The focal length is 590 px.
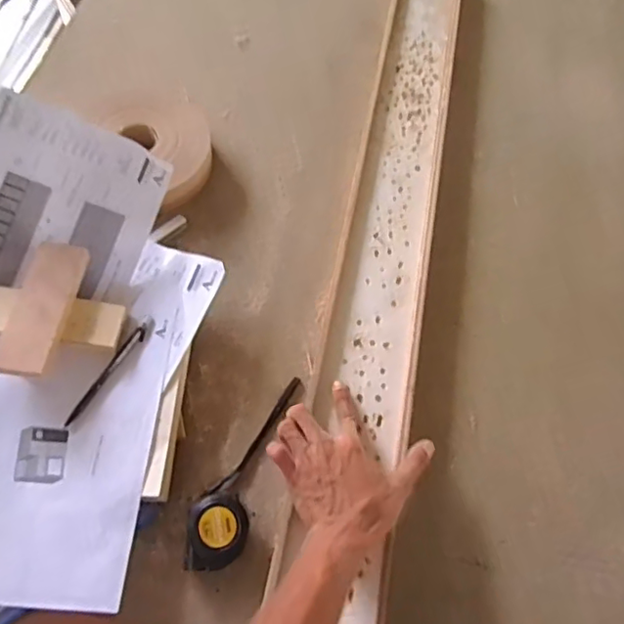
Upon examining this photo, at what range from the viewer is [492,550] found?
61.2 centimetres

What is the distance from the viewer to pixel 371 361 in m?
0.68

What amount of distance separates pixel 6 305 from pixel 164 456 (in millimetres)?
237

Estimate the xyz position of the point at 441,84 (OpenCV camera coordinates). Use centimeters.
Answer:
(19.9, -35.0, 89.0)

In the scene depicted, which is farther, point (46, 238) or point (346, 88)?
point (346, 88)

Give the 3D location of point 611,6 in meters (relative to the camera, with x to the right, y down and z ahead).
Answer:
(0.548, -0.558, 1.044)

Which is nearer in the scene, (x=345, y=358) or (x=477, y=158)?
(x=345, y=358)

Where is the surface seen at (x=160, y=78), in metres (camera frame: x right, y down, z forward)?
(-0.226, -0.349, 0.868)

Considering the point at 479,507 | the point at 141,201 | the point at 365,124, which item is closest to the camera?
the point at 479,507

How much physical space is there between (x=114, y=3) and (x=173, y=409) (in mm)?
744

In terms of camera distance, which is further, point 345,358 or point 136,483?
point 345,358

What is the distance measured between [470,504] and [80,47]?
84.0 centimetres

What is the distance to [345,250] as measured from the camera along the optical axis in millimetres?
745

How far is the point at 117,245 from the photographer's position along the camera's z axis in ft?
2.24

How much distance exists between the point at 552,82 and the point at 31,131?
76.3 centimetres

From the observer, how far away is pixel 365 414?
652 mm

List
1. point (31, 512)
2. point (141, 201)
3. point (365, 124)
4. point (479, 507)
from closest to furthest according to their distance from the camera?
point (31, 512) < point (479, 507) < point (141, 201) < point (365, 124)

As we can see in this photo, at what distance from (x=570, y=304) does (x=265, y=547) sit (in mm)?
461

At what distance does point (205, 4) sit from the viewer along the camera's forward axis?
1005 mm

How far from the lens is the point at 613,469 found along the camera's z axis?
0.66 meters

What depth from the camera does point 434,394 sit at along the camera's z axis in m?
0.67

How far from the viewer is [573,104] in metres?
0.91

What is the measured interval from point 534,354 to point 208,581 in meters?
0.43
